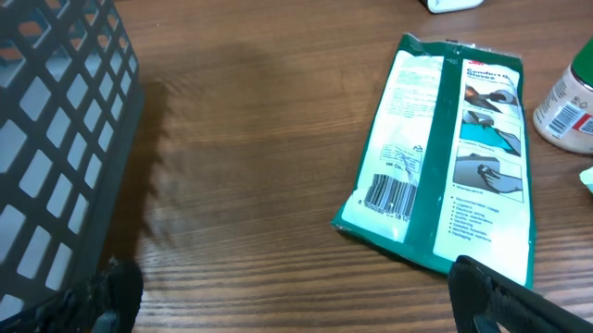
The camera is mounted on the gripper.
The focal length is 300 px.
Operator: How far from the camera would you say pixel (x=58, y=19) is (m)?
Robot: 0.196 meters
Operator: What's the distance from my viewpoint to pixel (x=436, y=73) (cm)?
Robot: 32.0 centimeters
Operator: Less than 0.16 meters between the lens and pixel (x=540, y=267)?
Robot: no
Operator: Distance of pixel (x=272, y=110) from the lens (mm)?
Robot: 328 millimeters
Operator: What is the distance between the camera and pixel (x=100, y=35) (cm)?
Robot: 26.4 centimeters
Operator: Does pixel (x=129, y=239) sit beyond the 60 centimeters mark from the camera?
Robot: no
